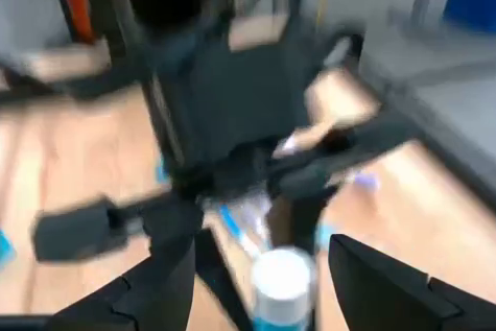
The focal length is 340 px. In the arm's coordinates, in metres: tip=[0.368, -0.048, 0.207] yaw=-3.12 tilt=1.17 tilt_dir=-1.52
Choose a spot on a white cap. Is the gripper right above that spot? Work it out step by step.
White cap: pixel (284, 272)
Where the gripper would land: (261, 280)
Offset right in the picture ≈ 0.009 m
Offset up in the picture ≈ 0.004 m
Picture right, in the arm's axes = (cos(yaw), sin(yaw)) = (cos(-3.12), sin(-3.12)) = (-1.000, -0.022)
Picture up, in the arm's axes = (-sin(yaw), cos(yaw)) = (0.022, -1.000)
Move = offset right × picture right + offset up × picture up = 0.009 × (-1.000, -0.022) + 0.004 × (0.022, -1.000) = (-0.009, -0.004) m
Goal = tip + move = (0.368, -0.048) + (-0.009, -0.004) = (0.359, -0.052) m
Length of the move = √((-0.009)² + (-0.004)²) = 0.010 m
Lined up (within 0.02 m)? 0.010 < 0.02, so yes
